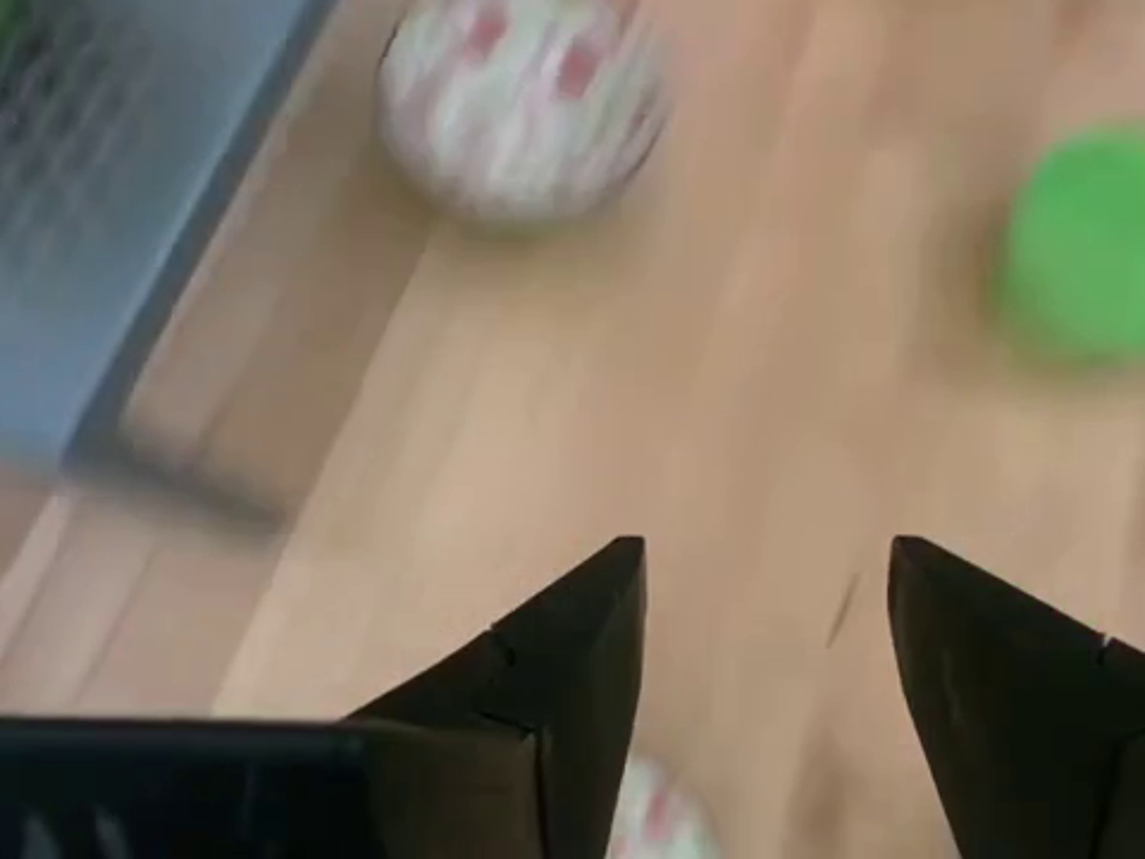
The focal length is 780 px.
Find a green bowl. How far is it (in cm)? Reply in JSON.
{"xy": [1122, 287], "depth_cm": 42.9}
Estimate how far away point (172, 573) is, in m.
0.315
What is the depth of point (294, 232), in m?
0.359
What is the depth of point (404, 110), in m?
0.333
